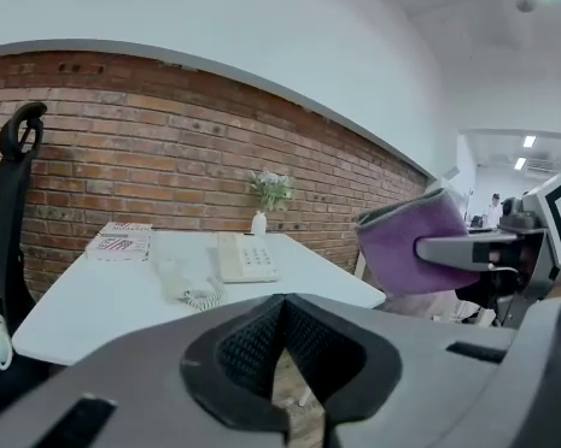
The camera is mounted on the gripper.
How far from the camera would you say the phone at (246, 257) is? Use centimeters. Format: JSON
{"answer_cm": 51.1}
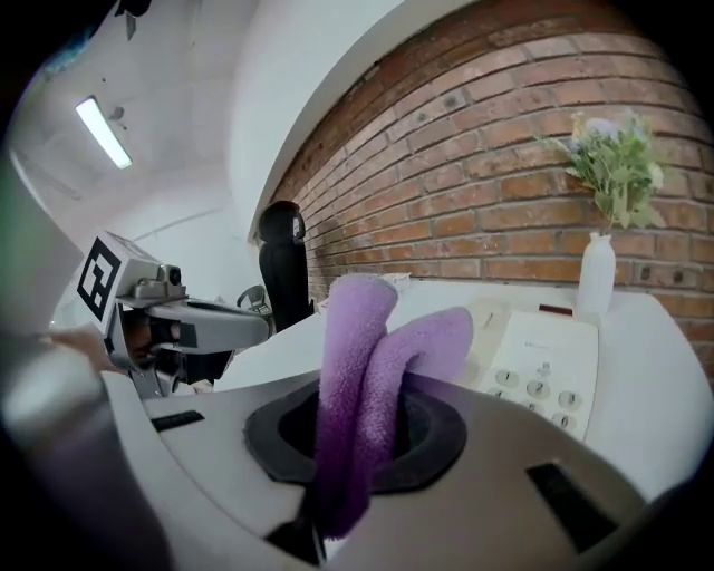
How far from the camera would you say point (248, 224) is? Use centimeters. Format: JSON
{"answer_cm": 182.8}
